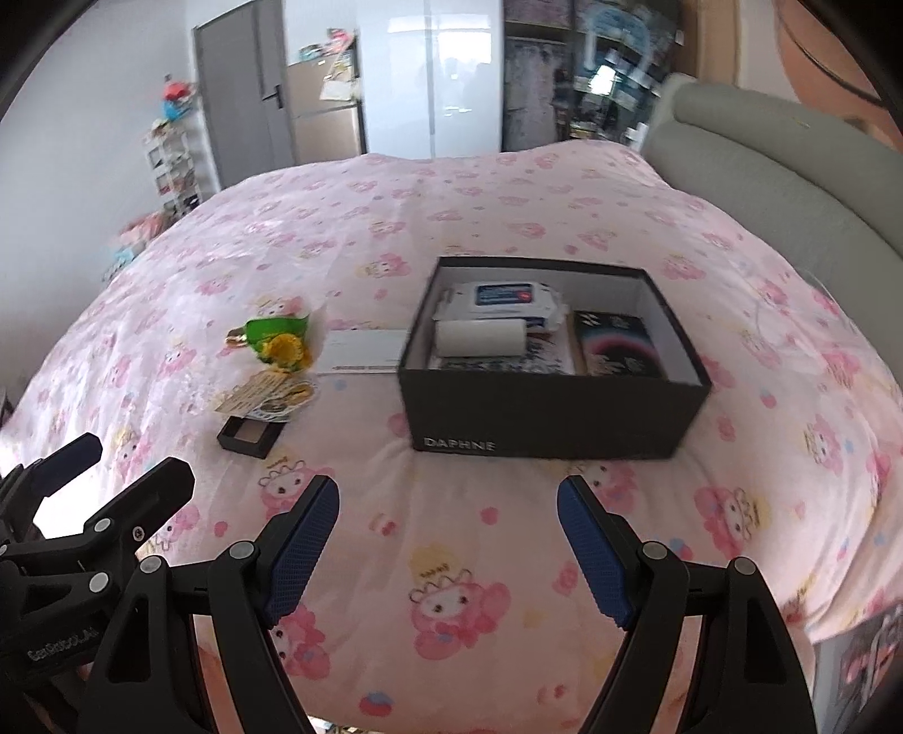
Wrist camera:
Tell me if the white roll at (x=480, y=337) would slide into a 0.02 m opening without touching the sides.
No
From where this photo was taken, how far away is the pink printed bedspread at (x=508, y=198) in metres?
0.864 m
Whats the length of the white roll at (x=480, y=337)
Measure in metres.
0.103 m
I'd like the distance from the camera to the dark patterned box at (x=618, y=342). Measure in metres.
0.407 m
